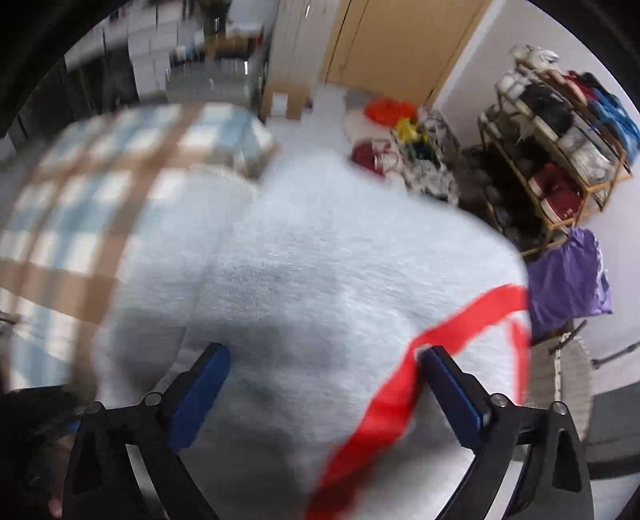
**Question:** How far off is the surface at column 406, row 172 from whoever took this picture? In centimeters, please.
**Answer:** It's about 93.0 cm away.

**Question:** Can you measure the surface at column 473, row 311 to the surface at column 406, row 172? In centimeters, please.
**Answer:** ~95.8 cm

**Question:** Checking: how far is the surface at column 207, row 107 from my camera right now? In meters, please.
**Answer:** 0.361 m, roughly.

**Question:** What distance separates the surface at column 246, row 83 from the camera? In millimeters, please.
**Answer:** Estimated at 806 mm.

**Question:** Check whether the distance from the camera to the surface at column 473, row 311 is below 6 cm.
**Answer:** No

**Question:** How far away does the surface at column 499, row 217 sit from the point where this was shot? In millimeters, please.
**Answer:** Around 759 mm.

